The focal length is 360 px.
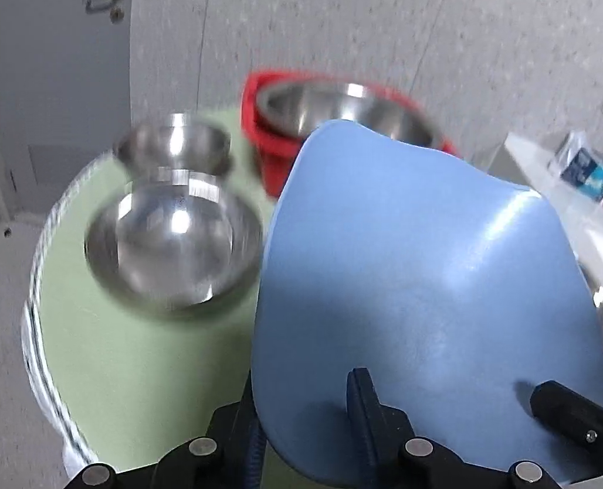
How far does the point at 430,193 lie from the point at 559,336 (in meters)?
0.128

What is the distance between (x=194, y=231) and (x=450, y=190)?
0.687 feet

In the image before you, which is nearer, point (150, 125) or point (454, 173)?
point (454, 173)

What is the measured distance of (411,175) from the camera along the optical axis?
21.6 cm

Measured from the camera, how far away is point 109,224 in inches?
11.43

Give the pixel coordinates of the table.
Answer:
[131,362]

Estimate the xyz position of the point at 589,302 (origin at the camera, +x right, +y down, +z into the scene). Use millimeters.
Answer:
(196, 35, 196)

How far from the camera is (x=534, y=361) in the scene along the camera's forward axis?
7.37 inches

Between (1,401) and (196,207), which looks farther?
(1,401)

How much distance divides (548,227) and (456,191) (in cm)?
7.5

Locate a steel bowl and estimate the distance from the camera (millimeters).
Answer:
[342,110], 506 millimeters

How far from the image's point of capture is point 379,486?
0.210ft

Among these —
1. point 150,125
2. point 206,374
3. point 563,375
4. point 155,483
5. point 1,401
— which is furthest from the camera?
point 1,401

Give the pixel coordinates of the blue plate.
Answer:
(418, 280)

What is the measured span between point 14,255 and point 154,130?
144.0cm

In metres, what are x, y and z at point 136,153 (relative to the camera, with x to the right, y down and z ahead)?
(-0.188, -0.107, 0.388)

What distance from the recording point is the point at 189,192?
325 mm

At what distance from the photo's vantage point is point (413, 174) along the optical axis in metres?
0.216

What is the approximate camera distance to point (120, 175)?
0.377 metres

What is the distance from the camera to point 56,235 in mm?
304
